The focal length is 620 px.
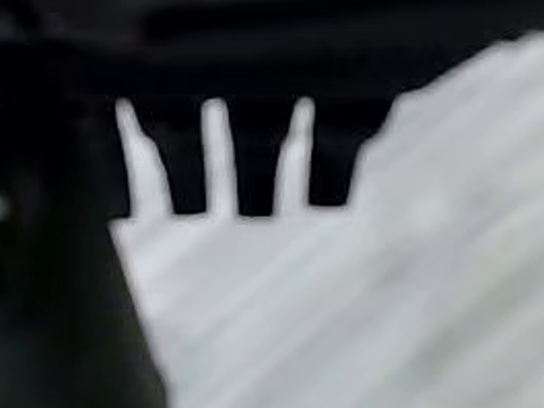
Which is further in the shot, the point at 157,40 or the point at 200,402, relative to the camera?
the point at 200,402

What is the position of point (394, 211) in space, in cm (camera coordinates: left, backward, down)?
(-11.1, -57.2, 0.7)

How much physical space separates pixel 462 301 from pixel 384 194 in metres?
0.118

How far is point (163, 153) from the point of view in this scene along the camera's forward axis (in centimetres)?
11.5

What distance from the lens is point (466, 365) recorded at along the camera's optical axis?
546 mm

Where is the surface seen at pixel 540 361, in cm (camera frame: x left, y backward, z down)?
(-23.2, -54.2, 13.7)

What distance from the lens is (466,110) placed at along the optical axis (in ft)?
1.914

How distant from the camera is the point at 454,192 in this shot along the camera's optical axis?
0.572m

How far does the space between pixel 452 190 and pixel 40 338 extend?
1.798 ft

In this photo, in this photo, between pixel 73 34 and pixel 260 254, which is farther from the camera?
pixel 260 254

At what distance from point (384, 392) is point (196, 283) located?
0.195 m

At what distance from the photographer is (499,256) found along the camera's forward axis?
1.838 feet

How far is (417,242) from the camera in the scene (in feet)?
1.859

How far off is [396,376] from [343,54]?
52.1 cm

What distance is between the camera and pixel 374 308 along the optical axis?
559 mm

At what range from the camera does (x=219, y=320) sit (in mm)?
568

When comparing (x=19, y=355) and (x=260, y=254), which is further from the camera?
(x=260, y=254)

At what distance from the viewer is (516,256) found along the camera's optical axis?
559 mm

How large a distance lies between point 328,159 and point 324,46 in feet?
0.263

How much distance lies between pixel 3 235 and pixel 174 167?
0.222 feet

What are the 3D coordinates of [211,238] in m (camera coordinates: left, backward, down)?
(0.058, -0.581, 0.032)
